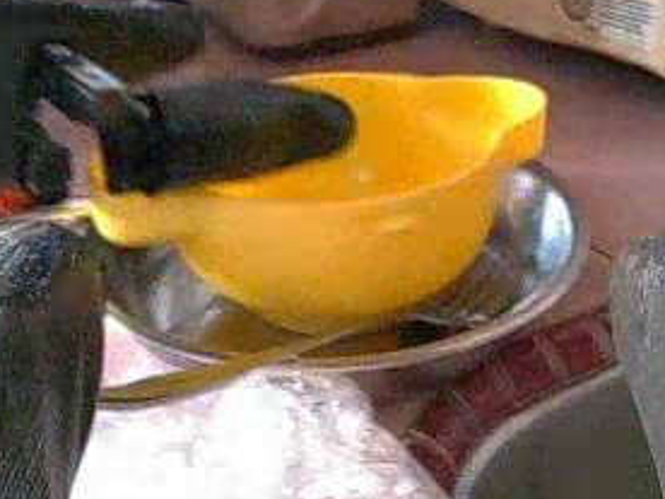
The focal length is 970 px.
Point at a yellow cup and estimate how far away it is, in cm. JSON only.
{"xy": [333, 242], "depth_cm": 26.6}
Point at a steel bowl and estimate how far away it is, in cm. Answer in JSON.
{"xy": [157, 295], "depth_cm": 29.6}
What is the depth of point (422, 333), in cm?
28.3
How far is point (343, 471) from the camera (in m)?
0.20
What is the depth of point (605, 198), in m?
0.38
